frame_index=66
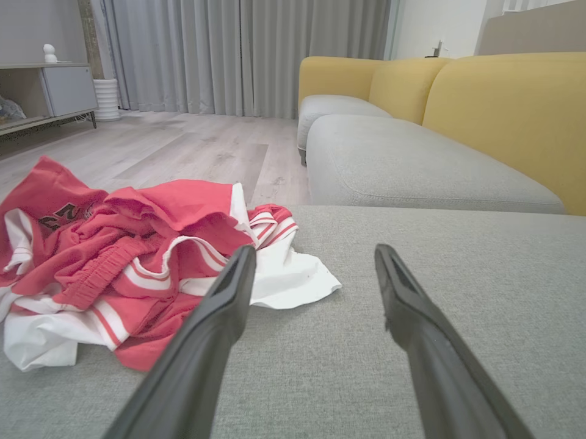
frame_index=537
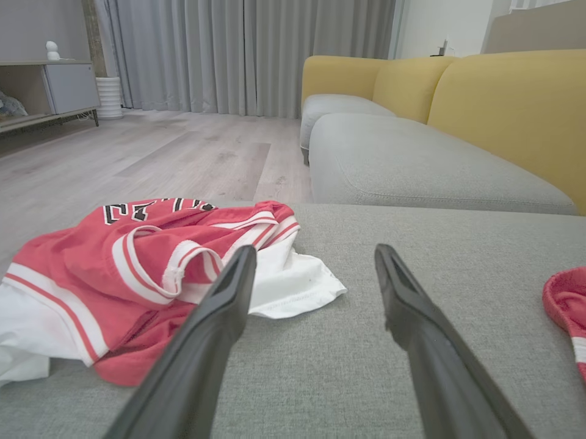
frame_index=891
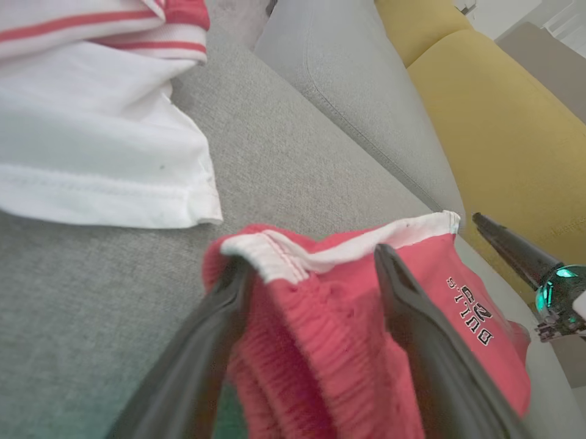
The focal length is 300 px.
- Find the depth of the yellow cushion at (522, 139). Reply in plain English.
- 752 millimeters or so.
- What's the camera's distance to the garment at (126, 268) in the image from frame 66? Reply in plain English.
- The depth is 235 millimeters.
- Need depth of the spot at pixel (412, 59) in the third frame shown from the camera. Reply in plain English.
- The spot at pixel (412, 59) in the third frame shown sits about 1433 millimeters away.
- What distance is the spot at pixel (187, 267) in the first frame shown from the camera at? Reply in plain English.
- Depth: 243 millimeters.
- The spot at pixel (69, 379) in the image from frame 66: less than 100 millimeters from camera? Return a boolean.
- false
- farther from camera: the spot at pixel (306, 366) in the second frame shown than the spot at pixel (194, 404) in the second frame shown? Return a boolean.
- true
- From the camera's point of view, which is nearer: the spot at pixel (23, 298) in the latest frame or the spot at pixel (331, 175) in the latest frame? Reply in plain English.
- The spot at pixel (23, 298) in the latest frame.
